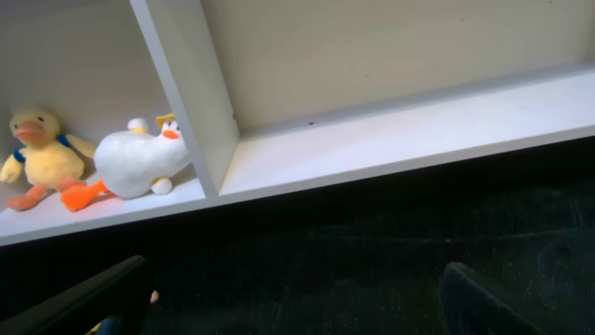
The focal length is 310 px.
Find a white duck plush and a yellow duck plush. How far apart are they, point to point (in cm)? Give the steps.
White duck plush: pixel (139, 159), depth ≈ 33.3 cm
Yellow duck plush: pixel (48, 158), depth ≈ 40.2 cm
Gap across the image ≈ 15.8 cm
Depth gap = 40.2 - 33.3 = 6.9 cm
Distance = √(gap across the image² + depth gap²) = √(15.8² + 6.9²) = 17.2 cm
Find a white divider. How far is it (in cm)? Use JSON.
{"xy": [172, 21], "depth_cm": 28.7}
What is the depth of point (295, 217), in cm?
40.5
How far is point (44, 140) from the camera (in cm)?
40.7
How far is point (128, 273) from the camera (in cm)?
8.4
